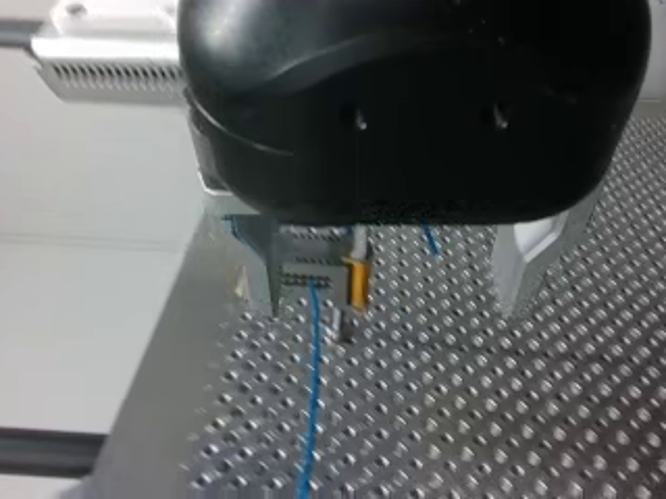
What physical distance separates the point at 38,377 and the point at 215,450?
110.8 centimetres

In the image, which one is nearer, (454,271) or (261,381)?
(261,381)

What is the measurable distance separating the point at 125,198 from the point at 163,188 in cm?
10.3

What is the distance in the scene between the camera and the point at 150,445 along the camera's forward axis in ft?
1.222

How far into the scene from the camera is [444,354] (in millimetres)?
446

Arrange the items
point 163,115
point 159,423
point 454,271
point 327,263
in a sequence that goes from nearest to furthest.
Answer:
point 327,263 → point 159,423 → point 454,271 → point 163,115

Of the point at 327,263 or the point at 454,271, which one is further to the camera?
the point at 454,271

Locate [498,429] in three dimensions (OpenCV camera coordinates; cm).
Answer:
(10.4, 11.3, 39.6)

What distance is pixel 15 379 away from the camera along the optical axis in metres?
1.321

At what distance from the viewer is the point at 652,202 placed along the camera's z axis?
0.638 meters

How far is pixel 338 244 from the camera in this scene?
0.323 metres

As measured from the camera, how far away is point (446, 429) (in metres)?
0.391

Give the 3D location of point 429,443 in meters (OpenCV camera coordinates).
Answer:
(0.059, 0.118, 0.382)

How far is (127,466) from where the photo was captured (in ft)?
1.181

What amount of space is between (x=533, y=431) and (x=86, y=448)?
28.3cm

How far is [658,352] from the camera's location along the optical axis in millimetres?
458

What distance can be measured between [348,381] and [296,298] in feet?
0.302

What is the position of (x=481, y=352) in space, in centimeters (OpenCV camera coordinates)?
(10.6, 7.3, 44.9)

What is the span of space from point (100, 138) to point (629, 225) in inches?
49.30

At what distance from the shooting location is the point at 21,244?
170.4 cm

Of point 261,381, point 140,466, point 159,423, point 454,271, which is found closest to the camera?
point 140,466

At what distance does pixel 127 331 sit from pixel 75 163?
1.435ft

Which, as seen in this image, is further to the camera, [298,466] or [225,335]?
[225,335]
